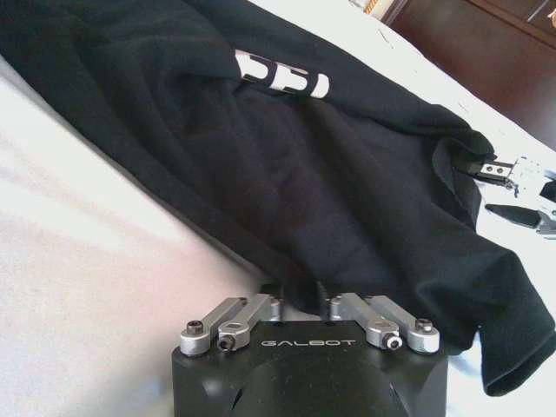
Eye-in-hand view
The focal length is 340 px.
What's the range from the camera to pixel (323, 49)? (in cm) Roughly is fine. Number only. Answer: 35
What's the z-distance of pixel (382, 142) from the camera? (in cm) Roughly is fine. Number only. Answer: 41
Estimate the distance from the camera to pixel (399, 112). (in cm) Roughly is fine. Number only. Answer: 41
Could you estimate how far pixel (392, 131) is from the camera? (in cm) Roughly is fine. Number only. Answer: 43
I need the actual distance from pixel (446, 100) to pixel (323, 49), not the on-screen one. (in cm) Roughly is fine. Number only. Answer: 46
Please report the distance between the lens and pixel (446, 100). (in cm) Roughly is fine. Number only. Answer: 70
For this image, is the camera closer to pixel (331, 56) or not, when compared with pixel (400, 49)? True or false? Answer: true
